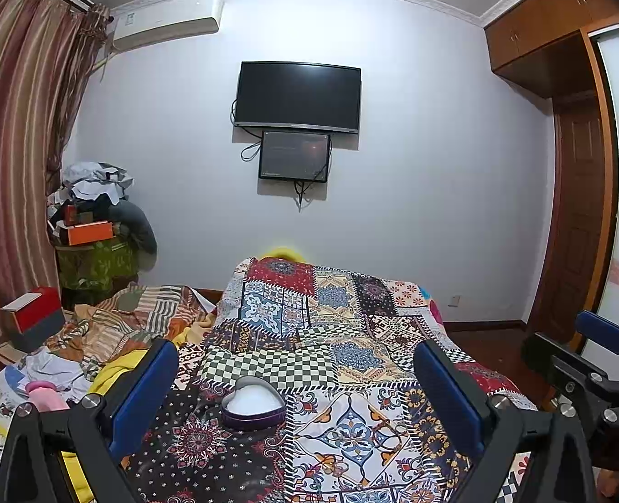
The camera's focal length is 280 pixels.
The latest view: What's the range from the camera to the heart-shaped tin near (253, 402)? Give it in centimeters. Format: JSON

{"result_cm": 40}

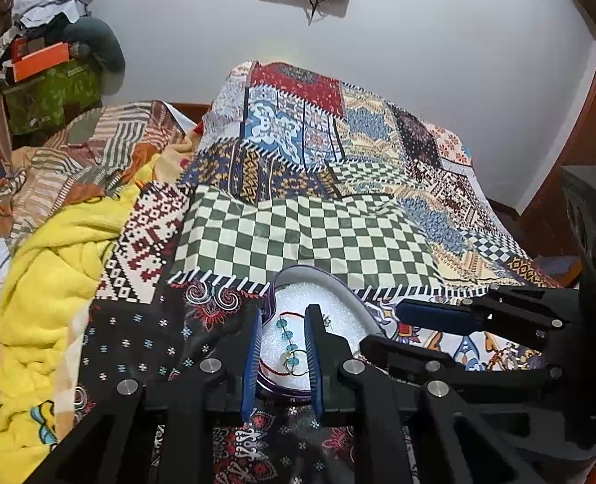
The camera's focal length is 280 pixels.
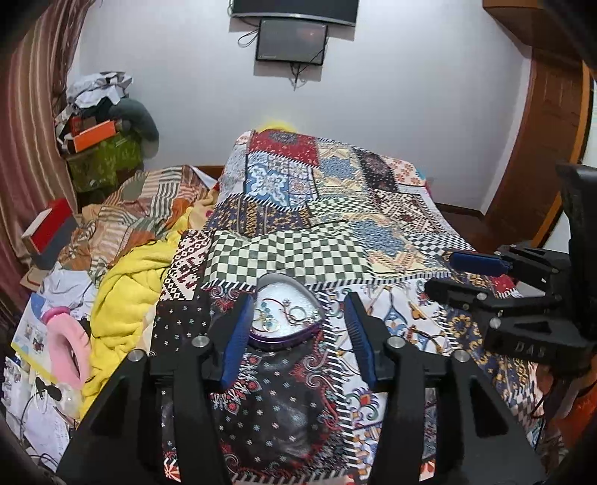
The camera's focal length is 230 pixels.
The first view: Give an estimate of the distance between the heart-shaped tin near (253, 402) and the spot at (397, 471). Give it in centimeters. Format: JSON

{"result_cm": 25}

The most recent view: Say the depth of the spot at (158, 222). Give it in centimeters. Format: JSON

{"result_cm": 69}

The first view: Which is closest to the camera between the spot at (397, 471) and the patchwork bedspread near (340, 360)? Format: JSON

{"result": "spot at (397, 471)"}

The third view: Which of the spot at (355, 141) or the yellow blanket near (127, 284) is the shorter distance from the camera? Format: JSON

{"result": "yellow blanket near (127, 284)"}

